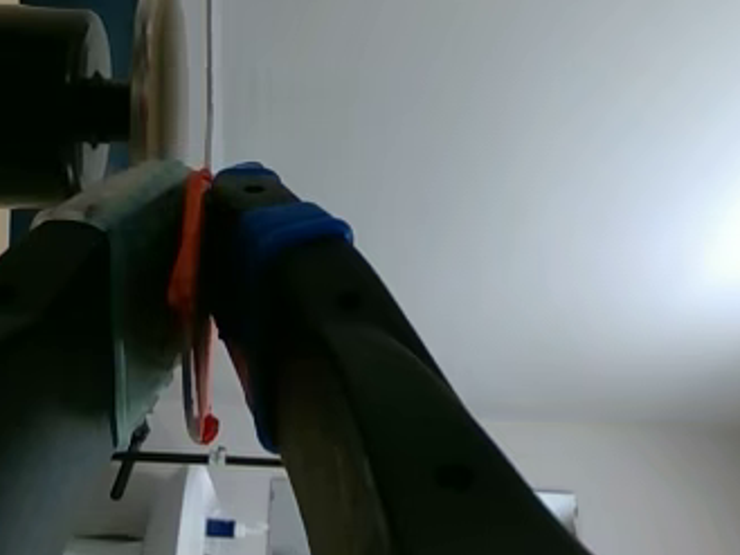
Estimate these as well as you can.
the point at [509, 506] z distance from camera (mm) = 67
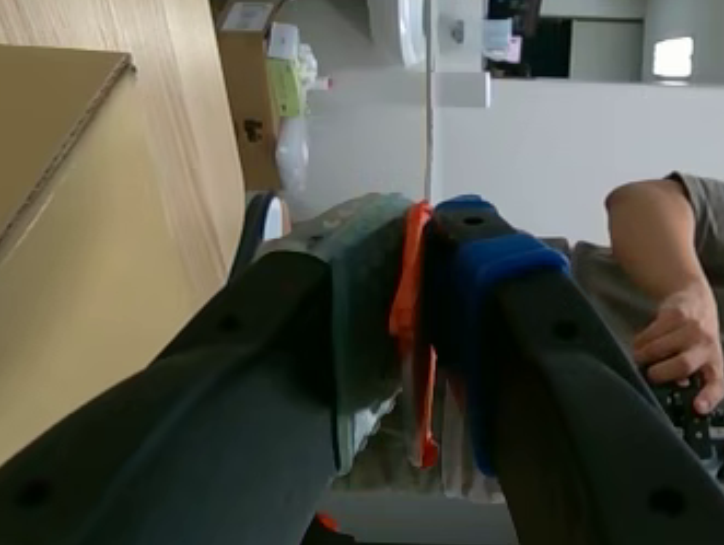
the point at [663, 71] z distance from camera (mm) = 2471
